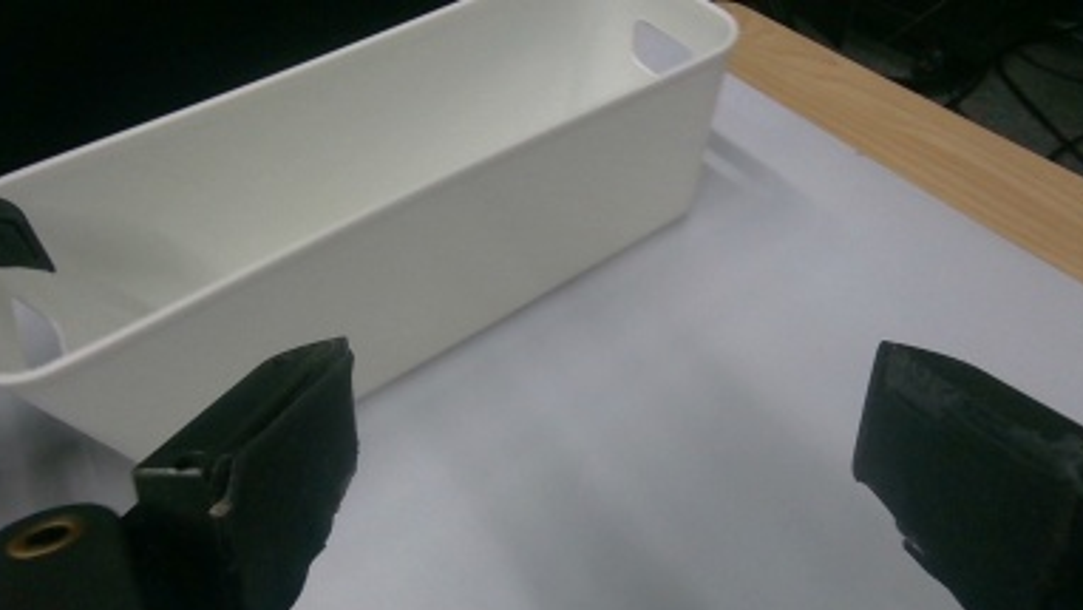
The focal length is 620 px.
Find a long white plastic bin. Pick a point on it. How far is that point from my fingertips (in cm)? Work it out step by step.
Where the fingertips would meet: pixel (591, 376), depth ≈ 11.2 cm
Long white plastic bin: pixel (457, 103), depth ≈ 29.2 cm
Ahead = object depth - fingertip depth = 29.2 - 11.2 = 18.0 cm
Right of the fingertips ≈ -4.9 cm
Down from the fingertips ≈ -11.9 cm
Total distance = √(ahead² + right² + down²) = √(18.0² + (-4.9)² + (-11.9)²) = 22.1 cm
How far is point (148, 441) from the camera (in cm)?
20.3
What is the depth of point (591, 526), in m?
0.225
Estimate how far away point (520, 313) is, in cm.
28.4
